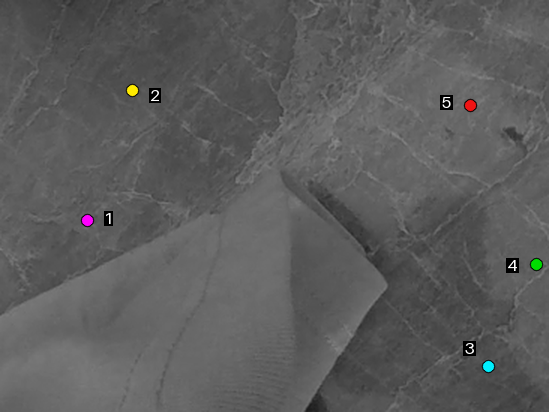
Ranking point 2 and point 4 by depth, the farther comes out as point 2.
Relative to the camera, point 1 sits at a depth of 22.4 cm.
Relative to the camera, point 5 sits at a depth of 19.1 cm.
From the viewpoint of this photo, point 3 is 18.7 cm away.
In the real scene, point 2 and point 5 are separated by 11.9 cm, point to point.
